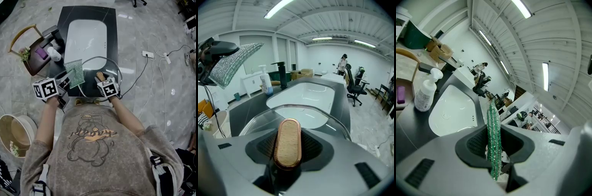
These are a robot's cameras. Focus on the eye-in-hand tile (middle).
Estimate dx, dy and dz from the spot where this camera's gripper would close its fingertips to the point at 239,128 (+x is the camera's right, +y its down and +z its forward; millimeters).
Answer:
(-180, 49, 30)

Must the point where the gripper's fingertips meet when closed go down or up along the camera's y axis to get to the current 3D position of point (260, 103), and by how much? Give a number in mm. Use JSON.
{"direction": "up", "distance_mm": 30}

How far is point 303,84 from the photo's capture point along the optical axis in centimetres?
54.0

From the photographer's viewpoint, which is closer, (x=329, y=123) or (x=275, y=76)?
(x=329, y=123)

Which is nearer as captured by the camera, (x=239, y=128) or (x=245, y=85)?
(x=239, y=128)

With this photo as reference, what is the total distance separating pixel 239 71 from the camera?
5.179 feet

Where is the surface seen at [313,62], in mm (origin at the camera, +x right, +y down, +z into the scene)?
(1527, -3054, 4473)

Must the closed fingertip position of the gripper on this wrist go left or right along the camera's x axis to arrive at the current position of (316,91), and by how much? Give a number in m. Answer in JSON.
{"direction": "right", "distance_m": 0.177}

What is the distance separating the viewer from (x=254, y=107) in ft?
0.759

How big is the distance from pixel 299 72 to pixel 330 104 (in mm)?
3099

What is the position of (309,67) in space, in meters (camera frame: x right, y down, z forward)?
(1.254, -2.739, 4.874)

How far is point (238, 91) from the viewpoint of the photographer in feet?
5.662

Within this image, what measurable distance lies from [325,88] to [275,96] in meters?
0.383

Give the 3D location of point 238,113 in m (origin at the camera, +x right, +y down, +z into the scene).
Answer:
(-0.270, 0.071, 0.190)

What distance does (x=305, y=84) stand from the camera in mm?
541

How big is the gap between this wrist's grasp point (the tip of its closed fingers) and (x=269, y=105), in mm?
190

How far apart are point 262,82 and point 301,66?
4.679 meters

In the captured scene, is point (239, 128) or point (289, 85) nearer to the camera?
point (239, 128)

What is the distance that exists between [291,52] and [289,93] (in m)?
4.257

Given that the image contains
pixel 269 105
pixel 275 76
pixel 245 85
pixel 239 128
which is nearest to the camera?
pixel 239 128

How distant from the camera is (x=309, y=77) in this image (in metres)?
0.680

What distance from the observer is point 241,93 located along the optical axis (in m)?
1.855

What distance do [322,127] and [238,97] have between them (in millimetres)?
2800

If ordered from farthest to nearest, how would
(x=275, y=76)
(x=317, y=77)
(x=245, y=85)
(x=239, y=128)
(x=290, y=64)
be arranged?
(x=317, y=77), (x=290, y=64), (x=275, y=76), (x=245, y=85), (x=239, y=128)

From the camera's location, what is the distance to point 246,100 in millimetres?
1730

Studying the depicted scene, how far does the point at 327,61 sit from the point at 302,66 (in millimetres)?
1997

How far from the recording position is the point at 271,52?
2453 mm
